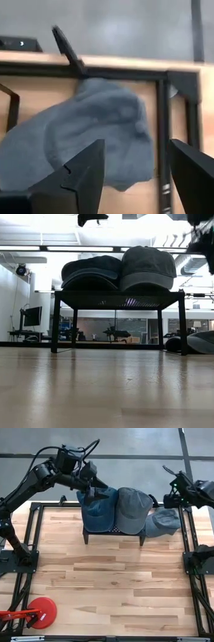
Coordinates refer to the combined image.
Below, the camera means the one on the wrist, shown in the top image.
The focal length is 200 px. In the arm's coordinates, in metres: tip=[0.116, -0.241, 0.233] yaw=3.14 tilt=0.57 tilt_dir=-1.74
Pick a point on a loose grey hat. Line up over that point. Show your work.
Loose grey hat: pixel (83, 140)
Going straight down, the gripper lands at: (114, 150)
Gap right in the picture ≈ -0.045 m
Gap up in the picture ≈ 0.015 m
Picture right, in the arm's axes = (cos(yaw), sin(yaw)) = (cos(3.14), sin(3.14)) = (-1.000, 0.002)
Picture up, in the arm's axes = (-sin(yaw), cos(yaw)) = (-0.002, -1.000)
Move = gap right × picture right + gap up × picture up = -0.045 × (-1.000, 0.002) + 0.015 × (-0.002, -1.000) = (0.045, -0.015) m
Target = tip + move = (0.116, -0.241) + (0.045, -0.015) = (0.161, -0.256) m
Distance to move = √(0.045² + (-0.015)²) = 0.047 m
Lined up to begin with (within 0.02 m)? 0.047 ≥ 0.02, so no
